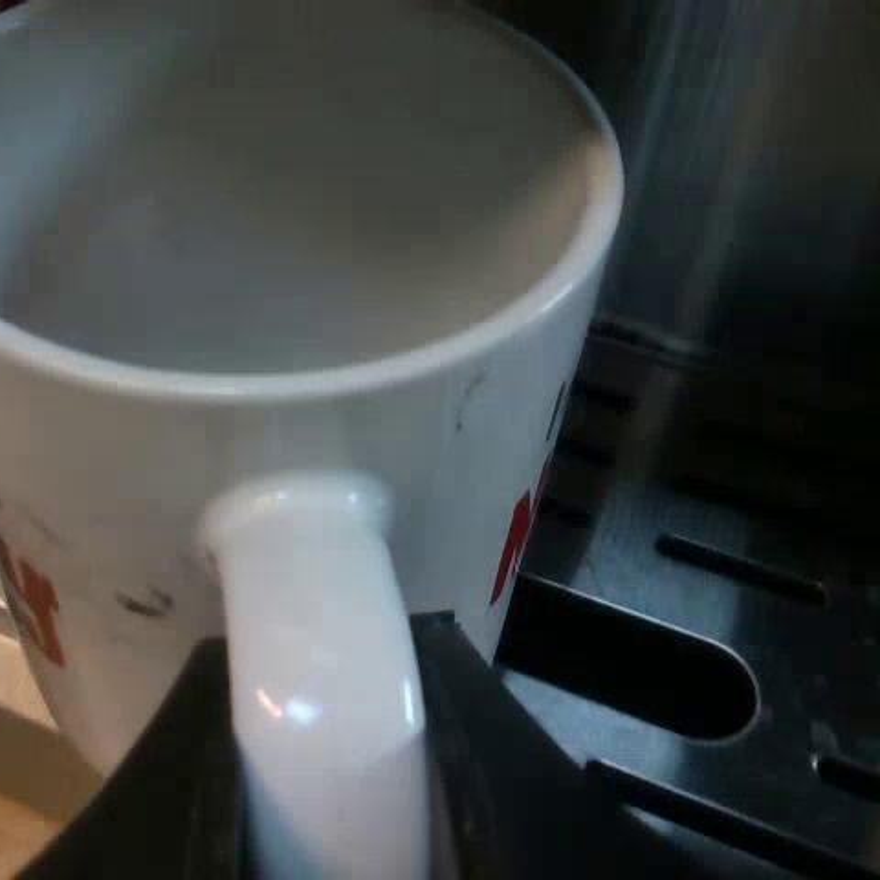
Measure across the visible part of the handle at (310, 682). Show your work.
Real span ~ 1.6 cm
Opposite edges: (231, 695), (415, 665)
Apparent span = sqrt((415 - 231)**2 + (695 - 665)**2) = 186 px
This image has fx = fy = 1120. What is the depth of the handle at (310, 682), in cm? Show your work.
Distance = focal length * real span / apparent span = 1120 * 1.6 / 186 = 9.6 cm
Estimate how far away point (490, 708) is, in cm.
8.8
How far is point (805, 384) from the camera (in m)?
0.231
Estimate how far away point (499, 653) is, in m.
0.208
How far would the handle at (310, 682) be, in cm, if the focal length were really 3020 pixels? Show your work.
Distance = focal length * real span / apparent span = 3020 * 1.6 / 186 = 26.0 cm
